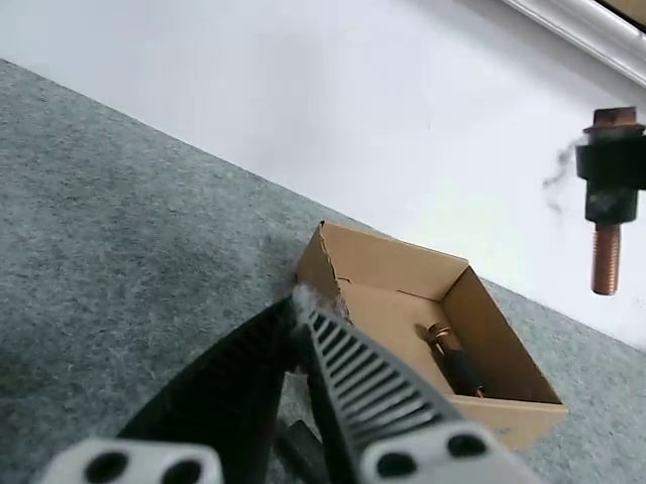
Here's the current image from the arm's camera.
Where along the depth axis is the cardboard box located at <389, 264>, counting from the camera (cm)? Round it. 38 cm
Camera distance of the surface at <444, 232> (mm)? 499 mm
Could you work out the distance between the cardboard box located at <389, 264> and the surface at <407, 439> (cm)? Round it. 31 cm
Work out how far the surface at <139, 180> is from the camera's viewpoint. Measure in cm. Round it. 37 cm
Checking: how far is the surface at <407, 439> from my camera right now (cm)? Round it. 8 cm
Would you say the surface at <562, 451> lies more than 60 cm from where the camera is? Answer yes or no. No
